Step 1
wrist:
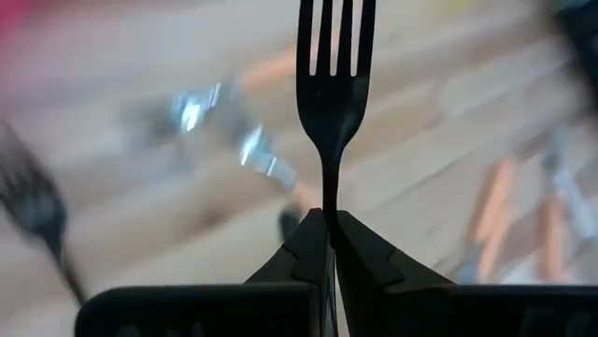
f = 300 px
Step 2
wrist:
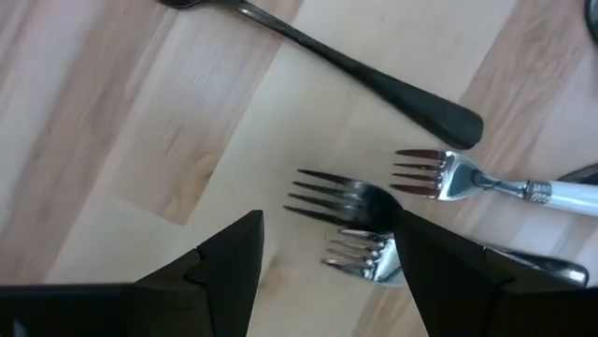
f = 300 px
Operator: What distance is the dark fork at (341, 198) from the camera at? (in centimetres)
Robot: Approx. 14 cm.
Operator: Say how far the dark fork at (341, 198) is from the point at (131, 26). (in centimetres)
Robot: Approx. 12 cm.
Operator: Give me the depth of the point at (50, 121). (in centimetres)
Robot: Approx. 13 cm.
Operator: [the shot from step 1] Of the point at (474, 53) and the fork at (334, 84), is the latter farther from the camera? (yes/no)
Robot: No.
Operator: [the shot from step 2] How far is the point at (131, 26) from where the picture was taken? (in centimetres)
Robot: Approx. 13 cm.
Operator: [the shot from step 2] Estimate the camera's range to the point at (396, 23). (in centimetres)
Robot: Approx. 14 cm.
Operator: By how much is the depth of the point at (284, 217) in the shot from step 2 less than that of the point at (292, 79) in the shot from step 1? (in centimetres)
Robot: 12 cm.
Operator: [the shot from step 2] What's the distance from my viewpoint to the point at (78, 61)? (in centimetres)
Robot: Approx. 13 cm.
